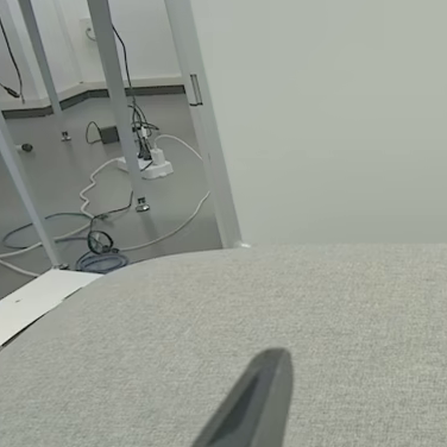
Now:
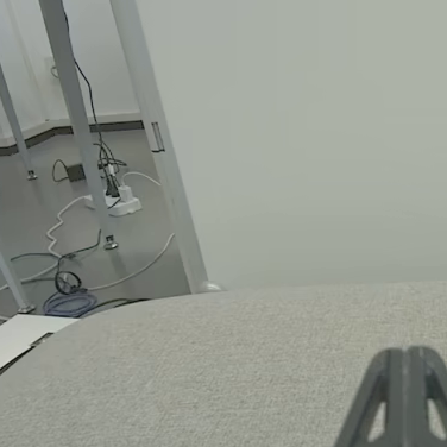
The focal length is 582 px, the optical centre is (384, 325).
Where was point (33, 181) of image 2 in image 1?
[67, 142]
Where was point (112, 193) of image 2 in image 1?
[144, 156]
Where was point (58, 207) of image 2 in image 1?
[91, 168]
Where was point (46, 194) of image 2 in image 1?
[80, 155]
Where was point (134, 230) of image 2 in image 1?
[166, 193]
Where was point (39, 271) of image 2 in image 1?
[72, 230]
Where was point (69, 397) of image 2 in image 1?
[106, 342]
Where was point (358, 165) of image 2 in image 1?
[400, 124]
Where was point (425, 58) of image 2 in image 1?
out of view
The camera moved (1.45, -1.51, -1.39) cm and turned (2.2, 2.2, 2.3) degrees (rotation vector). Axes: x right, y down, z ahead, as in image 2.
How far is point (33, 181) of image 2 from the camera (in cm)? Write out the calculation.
Match in image 1: (67, 142)
Lens distortion: too large to triangulate
Depth by eye ≈ 242.5 cm
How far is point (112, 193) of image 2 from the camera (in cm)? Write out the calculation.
Match in image 1: (144, 156)
Lens distortion: small
Corrected for the turn = (144, 156) rotated by (-2.2, -2.2, -2.3) degrees = (114, 188)
Disparity in y = 188 - 193 = -5 px, too small to triangulate
Depth by eye ≈ 202.3 cm
